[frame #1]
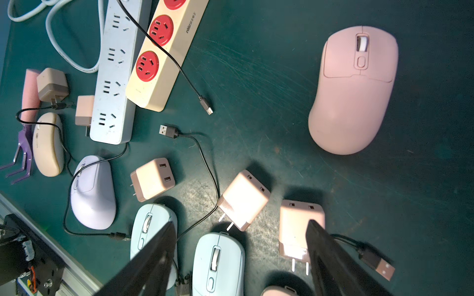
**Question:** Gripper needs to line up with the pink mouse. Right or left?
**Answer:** Right.

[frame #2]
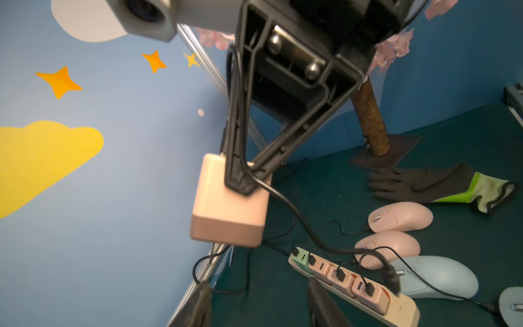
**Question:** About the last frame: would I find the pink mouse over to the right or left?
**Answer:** Right.

